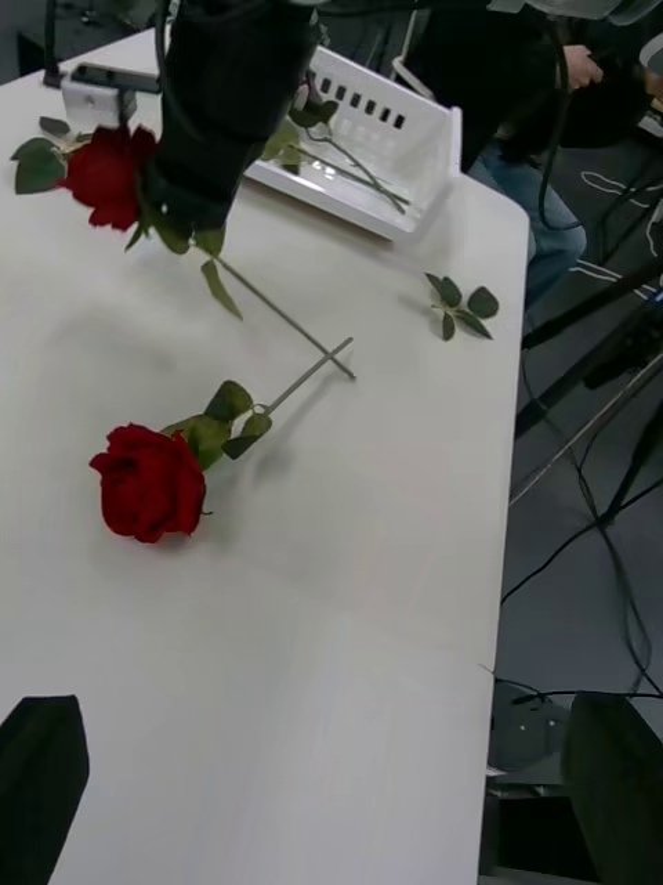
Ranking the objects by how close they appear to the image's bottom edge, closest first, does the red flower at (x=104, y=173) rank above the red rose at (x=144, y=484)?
no
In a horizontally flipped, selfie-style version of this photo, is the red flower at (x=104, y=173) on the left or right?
right
